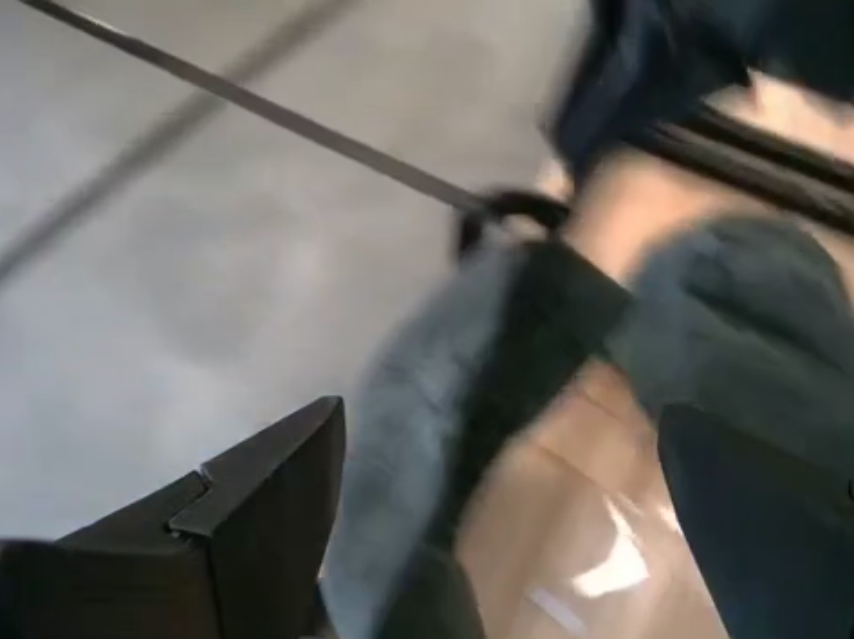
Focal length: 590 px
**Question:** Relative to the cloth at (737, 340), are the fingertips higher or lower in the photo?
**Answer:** In the photo, the fingertips appear lower than the cloth at (737, 340).

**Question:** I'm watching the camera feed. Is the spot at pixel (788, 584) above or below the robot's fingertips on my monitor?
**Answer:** The spot at pixel (788, 584) appears below the robot's fingertips in the picture.

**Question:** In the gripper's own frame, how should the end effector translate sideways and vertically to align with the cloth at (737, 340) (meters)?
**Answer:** Move 0.164 m to the right and 0.077 m down.

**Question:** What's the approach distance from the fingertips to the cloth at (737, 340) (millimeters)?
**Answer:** 250 mm forward.

